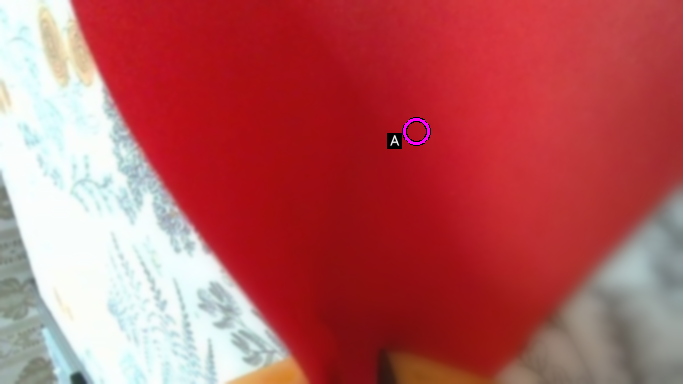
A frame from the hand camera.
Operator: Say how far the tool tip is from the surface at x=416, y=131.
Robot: Close to 52 millimetres.
